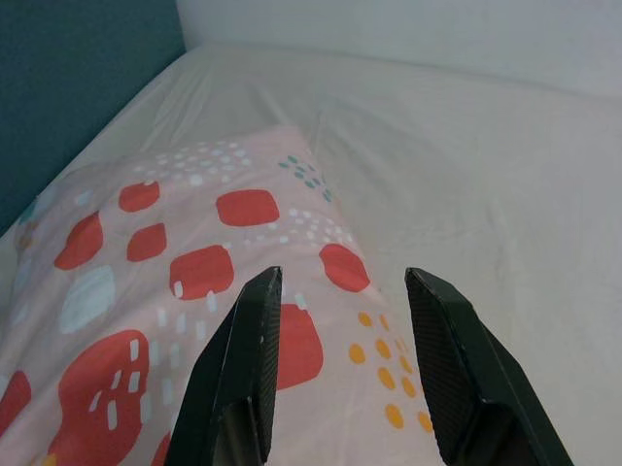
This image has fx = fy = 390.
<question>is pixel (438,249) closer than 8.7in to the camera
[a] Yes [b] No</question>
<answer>b</answer>
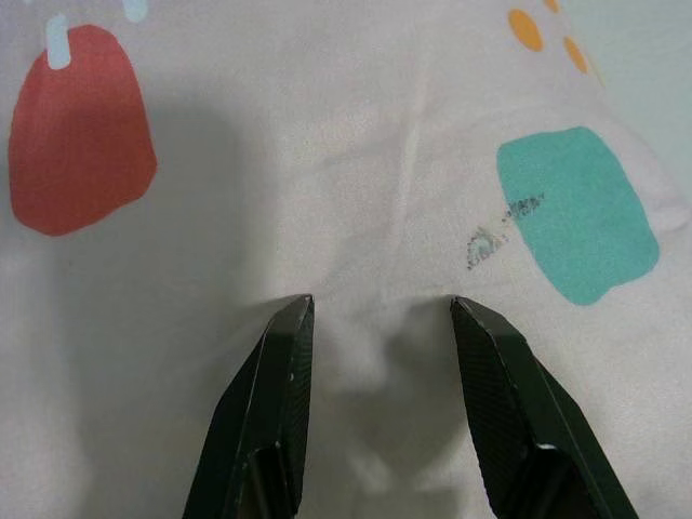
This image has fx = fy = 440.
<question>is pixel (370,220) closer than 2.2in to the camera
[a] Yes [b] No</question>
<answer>b</answer>
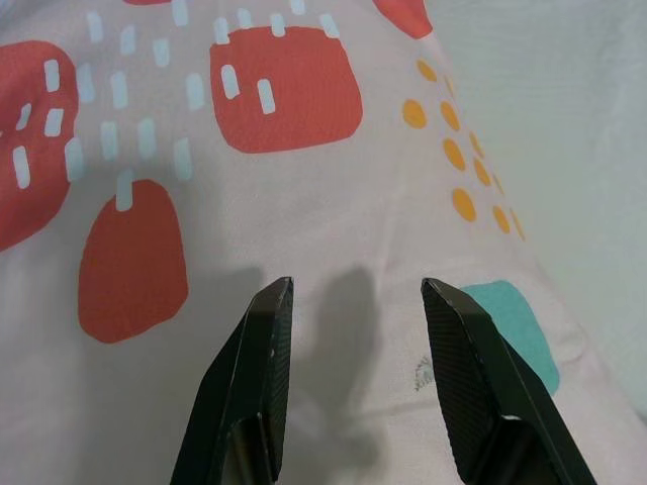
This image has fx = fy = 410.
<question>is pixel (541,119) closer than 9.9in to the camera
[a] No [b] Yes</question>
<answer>a</answer>
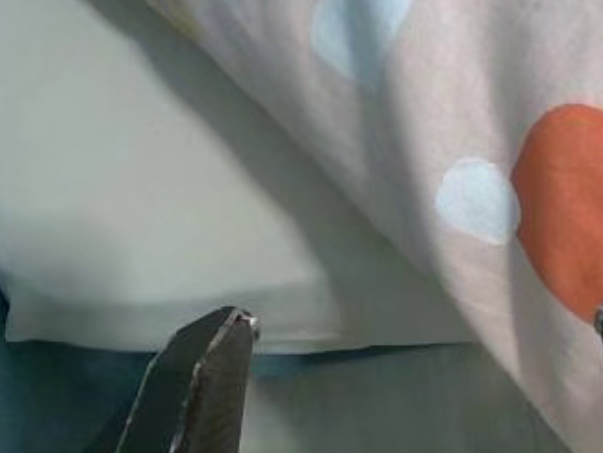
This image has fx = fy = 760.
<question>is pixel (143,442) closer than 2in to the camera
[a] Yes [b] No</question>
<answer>b</answer>
